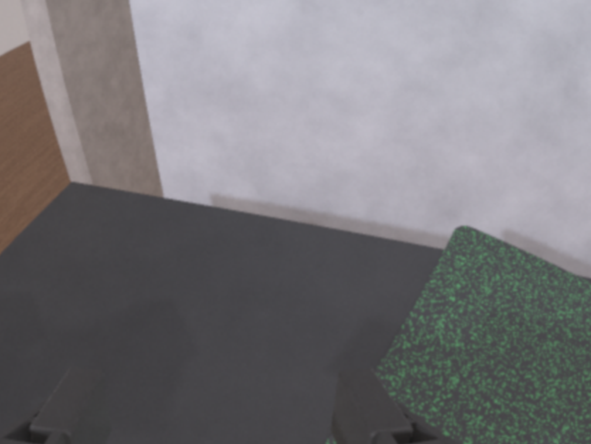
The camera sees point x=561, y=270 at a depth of 0.244 m.
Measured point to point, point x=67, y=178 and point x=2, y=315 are 1.940 m apart.
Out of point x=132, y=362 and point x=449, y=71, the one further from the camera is point x=449, y=71.
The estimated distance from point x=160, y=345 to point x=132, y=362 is 0.017 m.
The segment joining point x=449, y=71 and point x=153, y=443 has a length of 0.337 m.
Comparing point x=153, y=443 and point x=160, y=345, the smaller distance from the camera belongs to point x=153, y=443.
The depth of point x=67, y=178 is 1.861 m.
